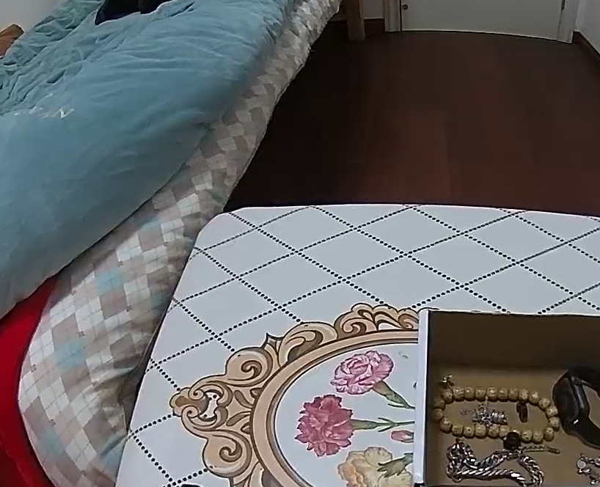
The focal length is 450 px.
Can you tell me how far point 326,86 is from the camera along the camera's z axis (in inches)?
66.23

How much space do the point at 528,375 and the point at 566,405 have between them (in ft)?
0.144

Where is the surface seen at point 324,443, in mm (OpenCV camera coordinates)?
(15, 143, 301)

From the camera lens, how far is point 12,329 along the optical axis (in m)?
0.382

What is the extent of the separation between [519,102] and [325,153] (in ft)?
2.412

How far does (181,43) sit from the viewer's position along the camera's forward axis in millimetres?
583

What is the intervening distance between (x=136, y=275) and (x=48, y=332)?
0.112 meters

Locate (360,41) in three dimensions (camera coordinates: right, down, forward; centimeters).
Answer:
(23.5, -98.7, 201.0)

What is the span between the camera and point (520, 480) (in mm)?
242

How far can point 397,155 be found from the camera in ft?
4.199

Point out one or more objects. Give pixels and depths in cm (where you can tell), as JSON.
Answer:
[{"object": "silver chain", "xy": [493, 467]}, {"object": "black wristband", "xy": [595, 416], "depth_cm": 26.2}, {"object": "wooden bead bracelet", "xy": [452, 419]}, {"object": "blue duvet", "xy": [49, 152], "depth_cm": 42.0}]

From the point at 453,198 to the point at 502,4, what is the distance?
4.570ft

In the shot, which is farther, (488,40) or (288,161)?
(488,40)

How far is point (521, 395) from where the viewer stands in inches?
11.11

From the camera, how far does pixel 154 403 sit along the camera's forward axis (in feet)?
1.166

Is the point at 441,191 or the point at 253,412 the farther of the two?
the point at 441,191

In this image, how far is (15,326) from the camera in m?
0.385

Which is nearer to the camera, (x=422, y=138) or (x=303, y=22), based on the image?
(x=303, y=22)
